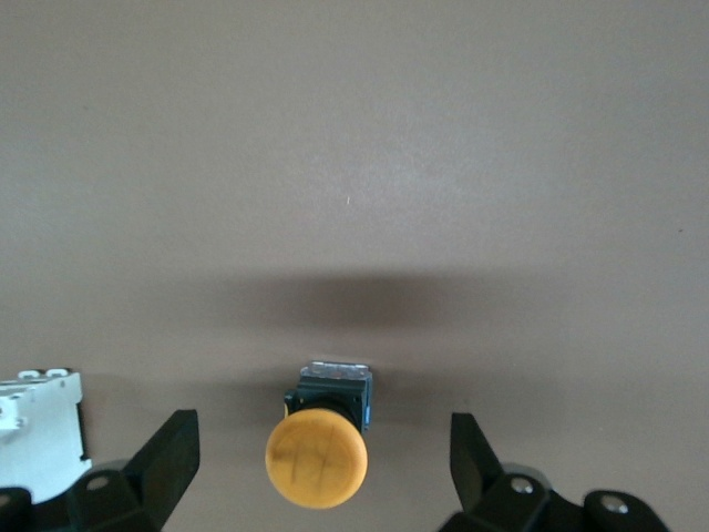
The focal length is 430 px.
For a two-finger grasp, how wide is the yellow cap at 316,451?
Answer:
~38 mm
